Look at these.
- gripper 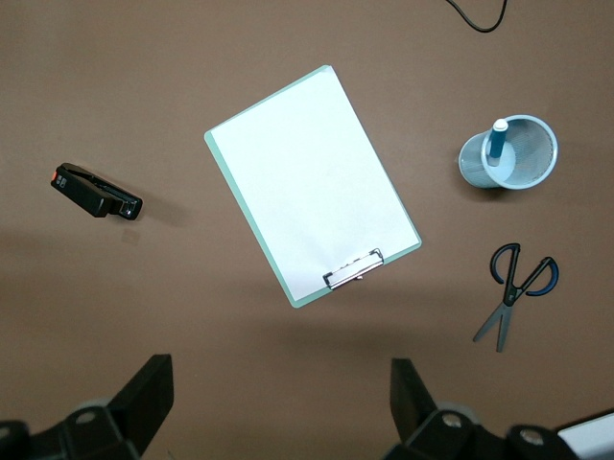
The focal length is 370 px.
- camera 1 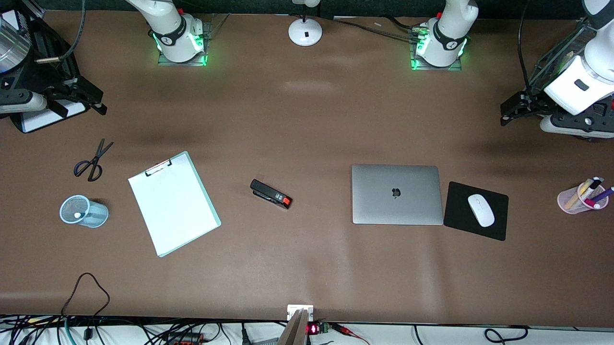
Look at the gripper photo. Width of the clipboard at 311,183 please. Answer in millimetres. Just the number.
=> 221
